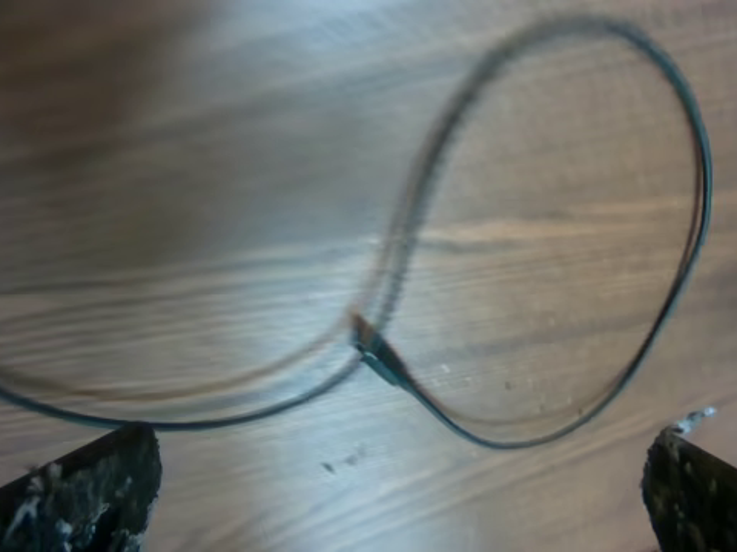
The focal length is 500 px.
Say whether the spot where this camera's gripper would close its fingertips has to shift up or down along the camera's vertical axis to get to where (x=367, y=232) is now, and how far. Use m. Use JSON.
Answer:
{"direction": "up", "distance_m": 0.053}

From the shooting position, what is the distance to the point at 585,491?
364 mm

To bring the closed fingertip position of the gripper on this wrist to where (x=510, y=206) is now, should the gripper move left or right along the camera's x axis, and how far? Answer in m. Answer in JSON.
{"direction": "right", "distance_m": 0.059}

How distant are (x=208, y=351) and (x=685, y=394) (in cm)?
31.8

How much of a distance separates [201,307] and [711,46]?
0.252 meters

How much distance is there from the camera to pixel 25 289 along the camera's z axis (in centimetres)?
19.6

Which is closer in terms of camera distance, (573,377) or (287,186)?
(287,186)

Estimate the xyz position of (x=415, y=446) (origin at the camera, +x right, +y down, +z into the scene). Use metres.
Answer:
(0.028, 0.101, 0.292)

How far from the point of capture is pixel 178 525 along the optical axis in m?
0.277

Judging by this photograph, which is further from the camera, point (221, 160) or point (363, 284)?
point (363, 284)

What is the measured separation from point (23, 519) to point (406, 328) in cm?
19.1

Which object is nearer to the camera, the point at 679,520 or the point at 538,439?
the point at 679,520

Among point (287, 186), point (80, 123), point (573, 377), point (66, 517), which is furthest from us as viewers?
point (573, 377)

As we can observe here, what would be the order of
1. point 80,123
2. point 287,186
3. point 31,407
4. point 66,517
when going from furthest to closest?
point 31,407 → point 287,186 → point 80,123 → point 66,517

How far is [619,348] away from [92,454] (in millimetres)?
290

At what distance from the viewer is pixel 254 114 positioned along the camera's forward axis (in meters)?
0.184

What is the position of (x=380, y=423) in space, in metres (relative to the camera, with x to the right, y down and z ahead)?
(0.007, 0.082, 0.275)

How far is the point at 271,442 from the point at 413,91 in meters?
0.186

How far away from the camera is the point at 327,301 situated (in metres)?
0.229

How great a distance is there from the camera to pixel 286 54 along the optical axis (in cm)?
17.6

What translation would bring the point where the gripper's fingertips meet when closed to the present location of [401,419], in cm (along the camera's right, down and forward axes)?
(1.2, 4.6, 18.2)

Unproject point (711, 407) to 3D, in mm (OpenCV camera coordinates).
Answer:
(256, 98, 350)

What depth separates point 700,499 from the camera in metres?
0.074

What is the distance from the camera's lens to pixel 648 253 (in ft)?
0.857

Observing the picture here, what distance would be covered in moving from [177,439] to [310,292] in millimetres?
101

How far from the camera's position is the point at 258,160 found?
19.2 centimetres

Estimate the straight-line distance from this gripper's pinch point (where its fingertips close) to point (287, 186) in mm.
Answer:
131
